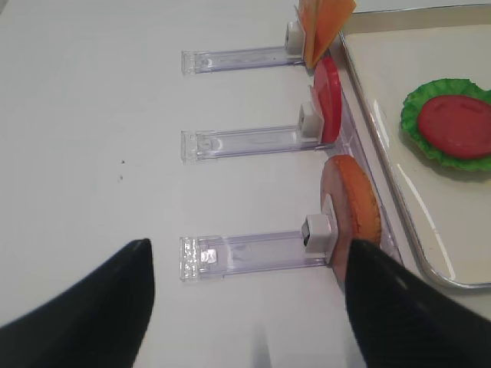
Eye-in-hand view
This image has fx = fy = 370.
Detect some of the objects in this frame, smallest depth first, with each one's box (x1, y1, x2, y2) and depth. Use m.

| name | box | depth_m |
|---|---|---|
| brown toy patty | [321, 155, 381, 282] | 0.248 |
| clear plastic rail | [180, 232, 326, 281] | 0.330 |
| white tray | [341, 5, 491, 288] | 0.350 |
| red toy tomato slice | [312, 56, 342, 143] | 0.352 |
| red toy tomato slice | [417, 95, 491, 159] | 0.369 |
| green toy lettuce | [401, 79, 491, 172] | 0.402 |
| clear plastic rail | [181, 125, 330, 163] | 0.404 |
| orange toy cheese slice | [298, 0, 356, 69] | 0.427 |
| clear plastic rail | [181, 46, 304, 75] | 0.486 |

